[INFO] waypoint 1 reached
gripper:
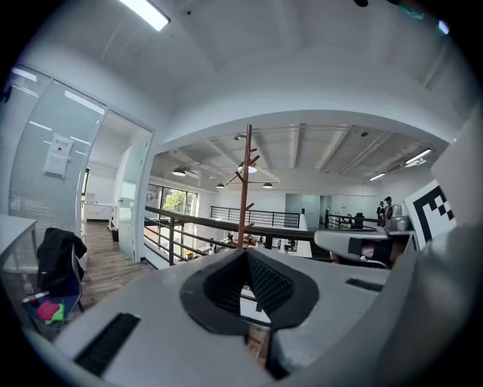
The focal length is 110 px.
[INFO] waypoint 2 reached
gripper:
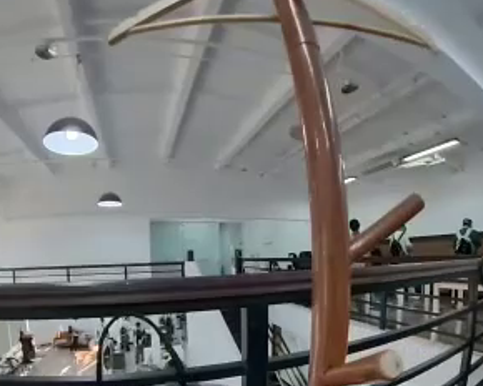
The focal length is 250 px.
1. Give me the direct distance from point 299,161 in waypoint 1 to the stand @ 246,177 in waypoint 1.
5.61 meters.
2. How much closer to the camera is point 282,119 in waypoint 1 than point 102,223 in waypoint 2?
4.08 meters.
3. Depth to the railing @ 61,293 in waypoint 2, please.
0.40 meters.
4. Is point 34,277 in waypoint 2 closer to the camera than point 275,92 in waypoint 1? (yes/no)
No.
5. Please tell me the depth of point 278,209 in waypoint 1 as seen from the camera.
6.29 meters.
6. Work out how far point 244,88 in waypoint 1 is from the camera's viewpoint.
1.34 meters.
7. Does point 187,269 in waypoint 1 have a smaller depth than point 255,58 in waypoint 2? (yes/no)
Yes.
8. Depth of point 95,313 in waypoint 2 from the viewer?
0.42 meters.
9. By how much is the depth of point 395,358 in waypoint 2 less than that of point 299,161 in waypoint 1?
5.20 meters.
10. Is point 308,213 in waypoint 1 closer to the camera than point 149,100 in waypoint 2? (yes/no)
No.
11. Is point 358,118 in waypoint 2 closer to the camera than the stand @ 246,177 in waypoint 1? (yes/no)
No.
